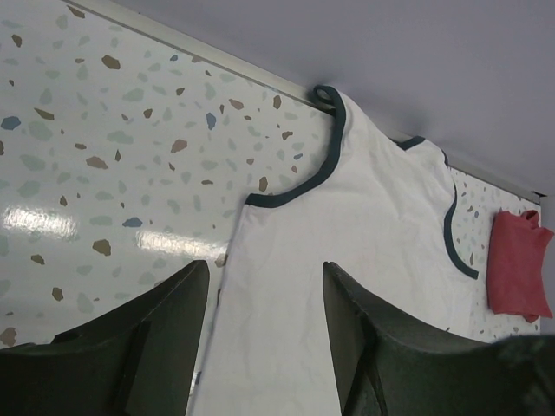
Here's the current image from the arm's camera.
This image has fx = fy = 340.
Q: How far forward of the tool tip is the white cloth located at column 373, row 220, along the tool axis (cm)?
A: It's 26.3 cm.
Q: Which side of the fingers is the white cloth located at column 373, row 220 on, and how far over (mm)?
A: Best guess: 152 mm to the right.
